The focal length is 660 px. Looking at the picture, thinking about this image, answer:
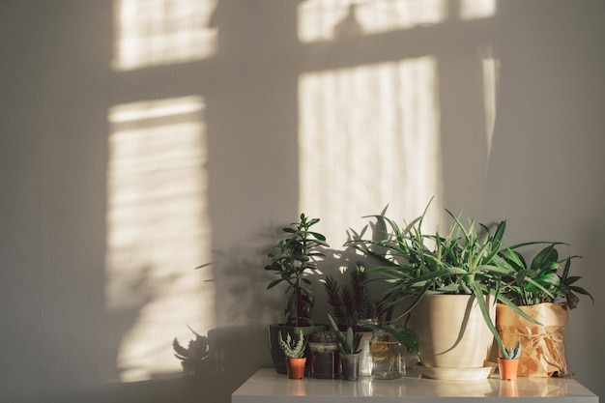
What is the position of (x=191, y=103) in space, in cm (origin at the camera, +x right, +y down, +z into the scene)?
(-37, -32, 219)

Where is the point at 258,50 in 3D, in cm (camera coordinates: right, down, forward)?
(-14, -50, 218)

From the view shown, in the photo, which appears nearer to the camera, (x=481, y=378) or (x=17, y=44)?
(x=481, y=378)

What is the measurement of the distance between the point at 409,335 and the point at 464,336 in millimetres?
153

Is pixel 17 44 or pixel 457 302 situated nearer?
pixel 457 302

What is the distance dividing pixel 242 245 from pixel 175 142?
1.34 ft

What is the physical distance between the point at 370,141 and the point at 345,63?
270 mm

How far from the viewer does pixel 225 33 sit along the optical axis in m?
2.20

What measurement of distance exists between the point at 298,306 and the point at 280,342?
150 mm

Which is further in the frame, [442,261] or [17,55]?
[17,55]

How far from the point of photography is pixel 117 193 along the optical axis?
2188mm

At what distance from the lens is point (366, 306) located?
1.95 m

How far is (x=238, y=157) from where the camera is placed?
216 centimetres

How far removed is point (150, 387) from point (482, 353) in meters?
1.05

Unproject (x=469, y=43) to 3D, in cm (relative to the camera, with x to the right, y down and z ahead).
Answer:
(53, -50, 211)

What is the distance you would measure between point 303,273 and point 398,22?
862 millimetres

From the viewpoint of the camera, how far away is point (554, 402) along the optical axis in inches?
61.4

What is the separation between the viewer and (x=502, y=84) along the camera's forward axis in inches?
82.0

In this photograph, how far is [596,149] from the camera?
2.04 metres

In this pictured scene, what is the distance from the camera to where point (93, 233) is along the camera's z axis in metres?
2.19

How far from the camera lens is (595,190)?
2.03 meters
